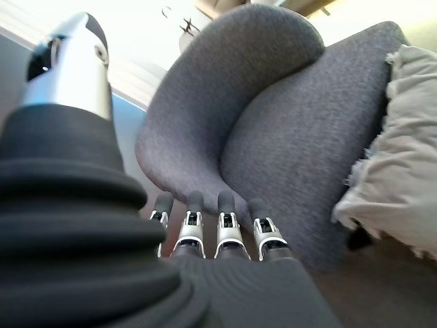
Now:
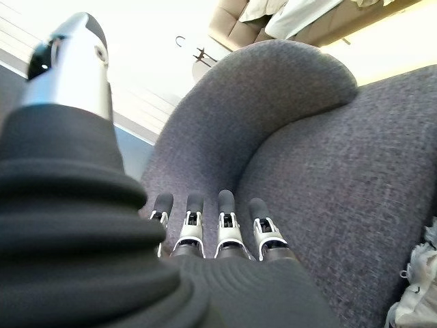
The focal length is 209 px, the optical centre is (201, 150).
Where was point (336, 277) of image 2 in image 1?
[295, 189]
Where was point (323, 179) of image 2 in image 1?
[291, 123]
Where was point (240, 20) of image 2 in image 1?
out of view
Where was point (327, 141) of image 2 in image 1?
[297, 94]
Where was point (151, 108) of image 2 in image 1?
[139, 81]
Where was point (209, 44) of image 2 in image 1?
[196, 16]
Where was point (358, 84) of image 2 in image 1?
[324, 43]
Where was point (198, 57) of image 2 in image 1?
[185, 28]
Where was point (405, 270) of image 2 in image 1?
[346, 179]
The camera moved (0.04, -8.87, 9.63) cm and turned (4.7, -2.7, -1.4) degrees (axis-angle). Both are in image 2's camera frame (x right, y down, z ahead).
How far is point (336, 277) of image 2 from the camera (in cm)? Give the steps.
Same point in image 1: (295, 189)
Lens distortion: small
Corrected for the turn = (295, 189) rotated by (-4.7, 2.7, 1.4) degrees = (308, 211)
Disparity in y = 211 - 277 = -66 px
Pixels from centre = 211 - 150 = 61 px
Depth = (focal length · move down - pixels from centre · move ahead) / disparity = (209 · (-8.87) - 61 · 9.63) / (-66) = (-1853.83 - 587.43) / (-66) = -2441.26 / (-66) = 37.0 cm
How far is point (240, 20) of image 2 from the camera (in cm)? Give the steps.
Same point in image 1: out of view, so can't triangulate
Estimated depth ≈ 184.8 cm
